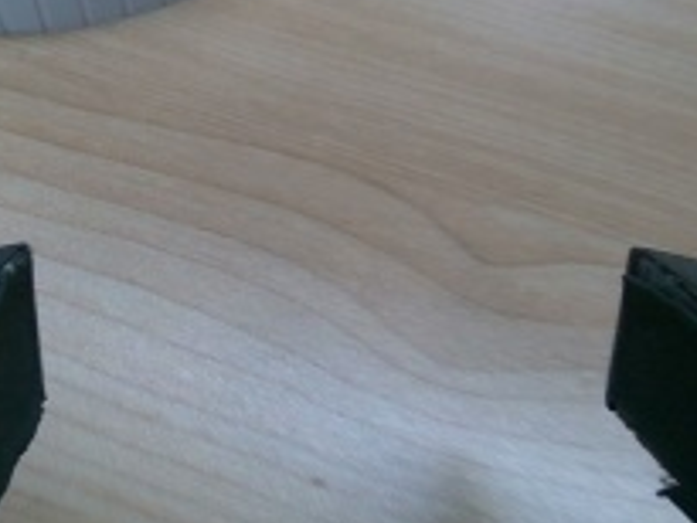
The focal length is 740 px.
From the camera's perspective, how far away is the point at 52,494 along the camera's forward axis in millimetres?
124

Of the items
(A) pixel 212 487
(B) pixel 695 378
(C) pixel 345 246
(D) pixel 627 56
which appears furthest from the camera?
(D) pixel 627 56

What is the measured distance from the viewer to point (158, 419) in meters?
0.133

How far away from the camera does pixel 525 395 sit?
144 mm

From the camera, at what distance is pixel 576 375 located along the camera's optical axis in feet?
0.482

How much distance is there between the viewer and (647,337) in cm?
9.0

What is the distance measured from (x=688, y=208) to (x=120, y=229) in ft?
0.401

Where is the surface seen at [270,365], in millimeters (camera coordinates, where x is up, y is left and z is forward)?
(-20, 15, 140)

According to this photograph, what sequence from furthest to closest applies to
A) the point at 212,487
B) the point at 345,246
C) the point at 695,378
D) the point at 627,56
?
the point at 627,56, the point at 345,246, the point at 212,487, the point at 695,378

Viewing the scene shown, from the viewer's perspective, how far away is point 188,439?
5.19 inches

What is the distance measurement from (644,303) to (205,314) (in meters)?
0.082

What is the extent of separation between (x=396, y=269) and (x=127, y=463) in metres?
0.064

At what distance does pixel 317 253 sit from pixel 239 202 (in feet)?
0.067

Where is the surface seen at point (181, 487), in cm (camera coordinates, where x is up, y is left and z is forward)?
(-4.0, 2.9, 12.8)

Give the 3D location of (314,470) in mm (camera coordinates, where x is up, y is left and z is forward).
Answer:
(-37, 6, 132)

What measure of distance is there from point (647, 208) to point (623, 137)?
19mm

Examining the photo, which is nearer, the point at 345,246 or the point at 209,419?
the point at 209,419

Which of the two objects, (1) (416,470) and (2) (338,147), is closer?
(1) (416,470)

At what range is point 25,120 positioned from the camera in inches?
6.36

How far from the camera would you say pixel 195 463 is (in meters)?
0.130

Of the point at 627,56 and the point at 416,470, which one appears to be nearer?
the point at 416,470

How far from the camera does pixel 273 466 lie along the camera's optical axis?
131mm

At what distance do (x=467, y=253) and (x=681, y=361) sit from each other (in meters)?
0.075
